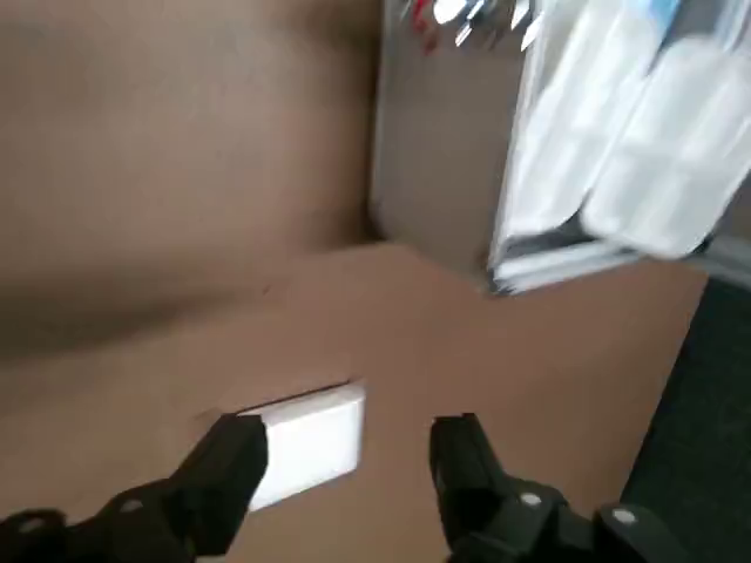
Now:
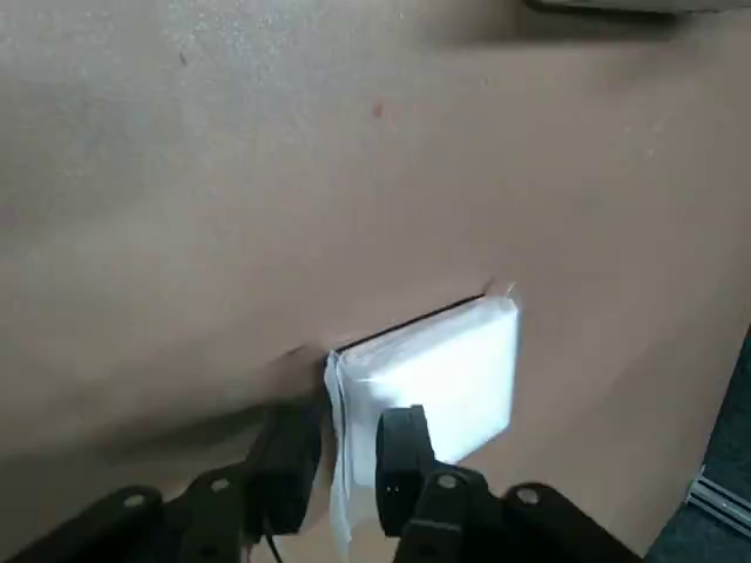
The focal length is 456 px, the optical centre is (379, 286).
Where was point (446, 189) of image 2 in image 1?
[314, 325]
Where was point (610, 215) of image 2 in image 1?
[465, 331]
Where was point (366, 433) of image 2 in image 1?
hidden
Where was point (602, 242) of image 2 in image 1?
[459, 348]
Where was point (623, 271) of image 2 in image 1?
[485, 367]
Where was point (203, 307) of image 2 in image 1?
[152, 388]
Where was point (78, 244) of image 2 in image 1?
[92, 361]
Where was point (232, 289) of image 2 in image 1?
[169, 379]
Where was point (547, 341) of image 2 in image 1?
[408, 413]
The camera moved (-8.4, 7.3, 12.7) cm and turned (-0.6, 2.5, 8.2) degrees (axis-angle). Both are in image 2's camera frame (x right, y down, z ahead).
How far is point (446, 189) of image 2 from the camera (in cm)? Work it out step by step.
Same point in image 1: (314, 325)
Lens distortion: small
Corrected for the turn = (314, 325) rotated by (0.6, -2.5, -8.2) degrees = (300, 331)
Shift in x = 300 - 446 = -146 px
Pixels from centre = 300 - 379 = -79 px
Depth = (focal length * move right - pixels from centre * move ahead) / shift = (456 * (-8.4) - (-79) * 12.7) / (-146) = (-3830.4 - (-1003.3)) / (-146) = -2827.1 / (-146) = 19.4 cm
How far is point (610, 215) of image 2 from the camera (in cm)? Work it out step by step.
Same point in image 1: (465, 331)
Lens distortion: small
Corrected for the turn = (465, 331) rotated by (0.6, -2.5, -8.2) degrees = (450, 315)
Shift in x = 450 - 610 = -160 px
Pixels from centre = 450 - 379 = 71 px
Depth = (focal length * move right - pixels from centre * move ahead) / shift = (456 * (-8.4) - 71 * 12.7) / (-160) = (-3830.4 - 901.7) / (-160) = -4732.1 / (-160) = 29.6 cm
